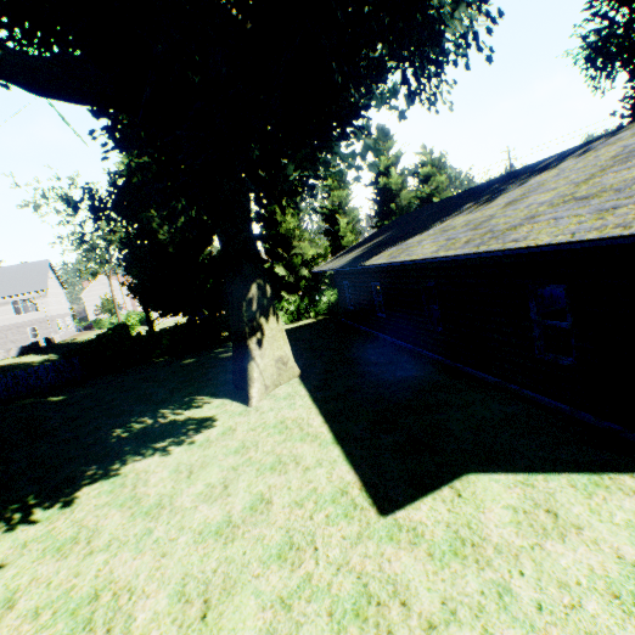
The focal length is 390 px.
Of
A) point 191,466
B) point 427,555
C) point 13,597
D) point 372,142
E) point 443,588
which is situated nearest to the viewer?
point 443,588

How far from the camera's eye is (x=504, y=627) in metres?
3.97

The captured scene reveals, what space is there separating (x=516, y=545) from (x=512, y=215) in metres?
6.41

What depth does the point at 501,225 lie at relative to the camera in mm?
8231

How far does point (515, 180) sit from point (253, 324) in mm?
9739

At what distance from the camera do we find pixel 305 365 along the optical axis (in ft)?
52.8

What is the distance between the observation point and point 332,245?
106ft

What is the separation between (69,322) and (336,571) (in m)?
65.7

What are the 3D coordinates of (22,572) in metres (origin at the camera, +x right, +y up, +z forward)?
(-4.94, -4.27, 6.36)

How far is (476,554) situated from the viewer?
4942 millimetres

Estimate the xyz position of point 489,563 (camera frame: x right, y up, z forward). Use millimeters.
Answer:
(2105, -3023, 4755)

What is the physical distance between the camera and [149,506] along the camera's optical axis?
762 centimetres

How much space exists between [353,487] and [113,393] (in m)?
15.3

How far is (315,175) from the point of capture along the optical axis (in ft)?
61.1

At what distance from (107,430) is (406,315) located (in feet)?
37.1

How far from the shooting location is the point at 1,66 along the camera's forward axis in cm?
1040

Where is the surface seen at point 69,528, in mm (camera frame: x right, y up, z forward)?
(-4803, -4096, 7397)

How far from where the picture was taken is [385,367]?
1355 centimetres

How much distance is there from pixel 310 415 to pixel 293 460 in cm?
237

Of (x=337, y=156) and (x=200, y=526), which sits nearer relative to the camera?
(x=200, y=526)

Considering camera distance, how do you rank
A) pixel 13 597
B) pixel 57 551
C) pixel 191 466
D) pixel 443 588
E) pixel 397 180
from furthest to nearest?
pixel 397 180 > pixel 191 466 > pixel 57 551 > pixel 13 597 > pixel 443 588

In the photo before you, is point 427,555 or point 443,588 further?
point 427,555

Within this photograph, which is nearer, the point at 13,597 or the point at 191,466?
the point at 13,597
